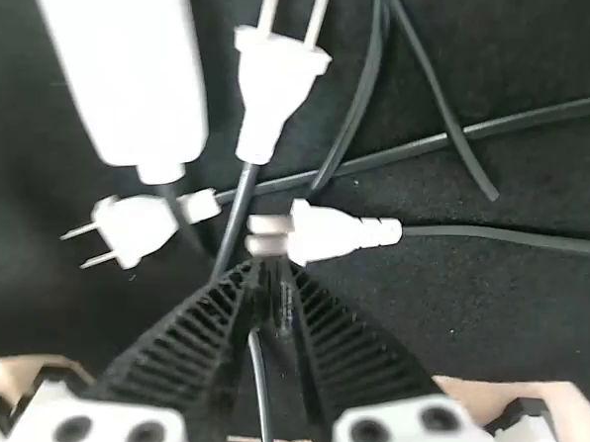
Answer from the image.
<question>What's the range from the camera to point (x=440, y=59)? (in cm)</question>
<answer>13 centimeters, roughly.</answer>
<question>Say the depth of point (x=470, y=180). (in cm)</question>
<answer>Somewhere near 15 centimeters.</answer>
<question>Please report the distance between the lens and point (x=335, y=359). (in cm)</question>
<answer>The depth is 9 centimeters.</answer>
